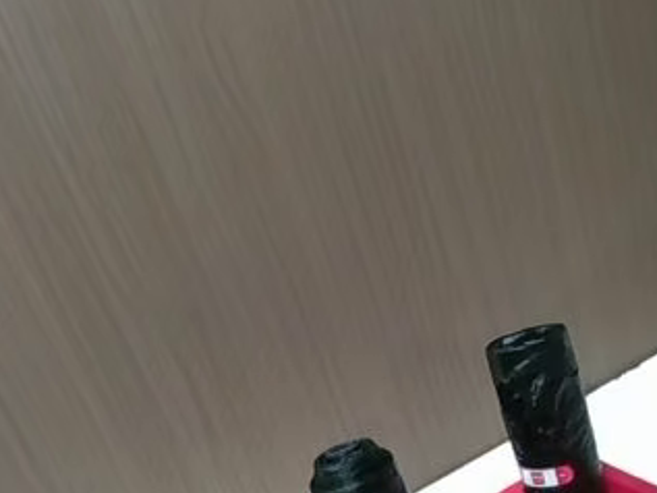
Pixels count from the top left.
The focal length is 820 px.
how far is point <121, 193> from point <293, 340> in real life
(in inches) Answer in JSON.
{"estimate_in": 6.0}
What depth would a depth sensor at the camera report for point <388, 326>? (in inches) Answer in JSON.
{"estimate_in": 23.8}
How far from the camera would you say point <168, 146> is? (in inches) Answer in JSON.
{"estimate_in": 21.1}
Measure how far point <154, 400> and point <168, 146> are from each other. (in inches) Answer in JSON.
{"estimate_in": 6.6}
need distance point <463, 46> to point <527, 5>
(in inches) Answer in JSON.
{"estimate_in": 2.5}
